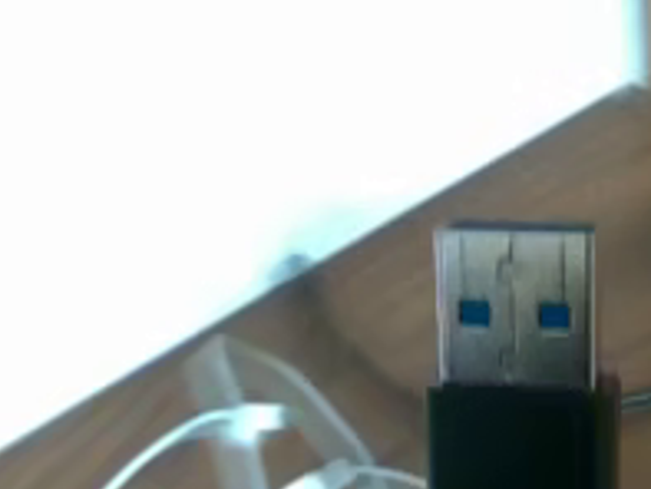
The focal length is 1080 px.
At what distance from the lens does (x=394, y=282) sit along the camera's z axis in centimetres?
47.1

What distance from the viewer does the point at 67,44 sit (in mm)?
383

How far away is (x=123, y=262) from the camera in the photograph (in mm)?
440

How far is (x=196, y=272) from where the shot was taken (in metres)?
0.46

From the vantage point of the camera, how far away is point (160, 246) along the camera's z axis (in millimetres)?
443

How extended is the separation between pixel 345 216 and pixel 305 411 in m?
0.10

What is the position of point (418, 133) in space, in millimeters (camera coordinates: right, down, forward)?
(43, -48, 481)

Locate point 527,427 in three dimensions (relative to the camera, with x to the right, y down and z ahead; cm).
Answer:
(1.7, 1.6, 9.1)

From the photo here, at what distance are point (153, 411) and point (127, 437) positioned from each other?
0.049ft

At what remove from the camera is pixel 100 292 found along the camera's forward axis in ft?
1.45

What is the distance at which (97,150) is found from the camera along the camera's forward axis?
40.8cm

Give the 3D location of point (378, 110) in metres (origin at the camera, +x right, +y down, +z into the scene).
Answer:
(0.024, -0.056, 0.462)

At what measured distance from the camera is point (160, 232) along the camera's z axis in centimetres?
44.1

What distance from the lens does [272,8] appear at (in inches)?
16.26
